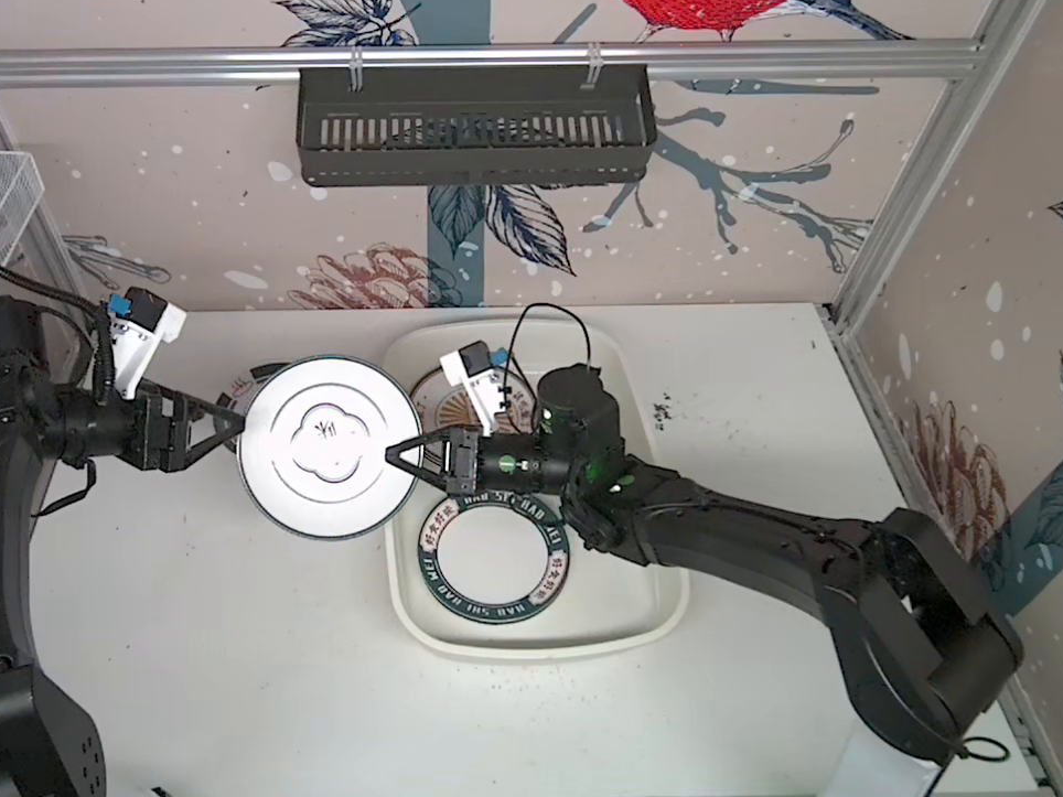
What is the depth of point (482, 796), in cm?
81.1
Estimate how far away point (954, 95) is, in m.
0.973
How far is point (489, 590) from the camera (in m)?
0.925
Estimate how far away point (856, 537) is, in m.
0.525
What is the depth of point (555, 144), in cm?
106.8
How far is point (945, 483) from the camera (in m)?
1.045
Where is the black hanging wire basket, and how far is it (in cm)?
(355, 131), 95.5 cm
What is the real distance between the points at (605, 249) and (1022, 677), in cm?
73.6
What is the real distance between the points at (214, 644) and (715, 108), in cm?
89.8
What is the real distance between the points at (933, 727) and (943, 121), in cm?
82.7
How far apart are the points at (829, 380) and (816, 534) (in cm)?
71.7
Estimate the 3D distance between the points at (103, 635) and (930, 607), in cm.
81.4
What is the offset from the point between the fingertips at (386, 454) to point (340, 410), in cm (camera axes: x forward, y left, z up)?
-0.2, 4.6, 4.4
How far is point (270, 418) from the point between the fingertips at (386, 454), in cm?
12.0
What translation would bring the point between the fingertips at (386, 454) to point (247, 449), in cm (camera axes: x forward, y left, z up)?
-3.5, 13.1, 0.8
